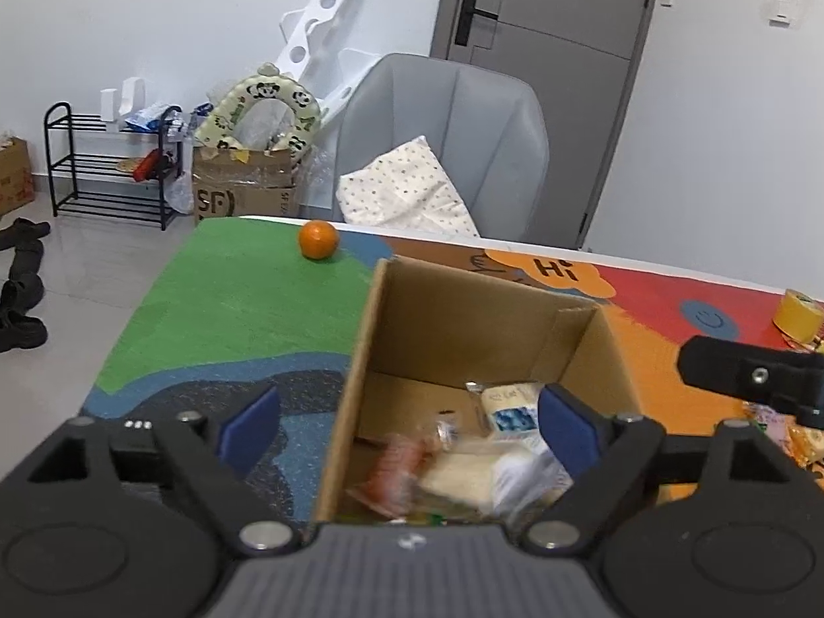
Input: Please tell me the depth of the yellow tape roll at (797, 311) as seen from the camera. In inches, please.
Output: It's roughly 21.4 inches from the lens.
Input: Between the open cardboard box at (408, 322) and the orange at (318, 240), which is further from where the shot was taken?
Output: The orange is further.
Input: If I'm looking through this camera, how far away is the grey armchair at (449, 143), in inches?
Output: The grey armchair at (449, 143) sits about 44.3 inches away.
